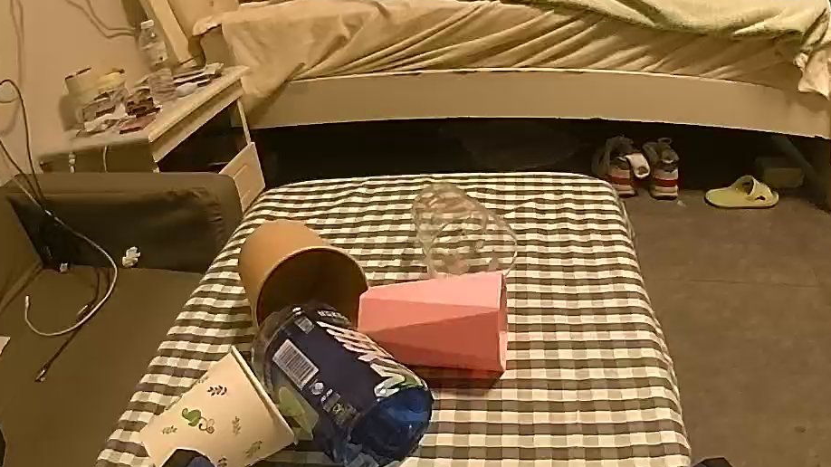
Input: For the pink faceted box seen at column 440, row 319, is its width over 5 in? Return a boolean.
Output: False
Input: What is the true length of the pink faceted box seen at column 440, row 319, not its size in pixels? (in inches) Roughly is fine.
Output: 4 in.
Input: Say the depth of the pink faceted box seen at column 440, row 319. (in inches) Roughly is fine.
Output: 14 in.
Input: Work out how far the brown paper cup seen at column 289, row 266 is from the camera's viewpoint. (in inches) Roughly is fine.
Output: 15 in.
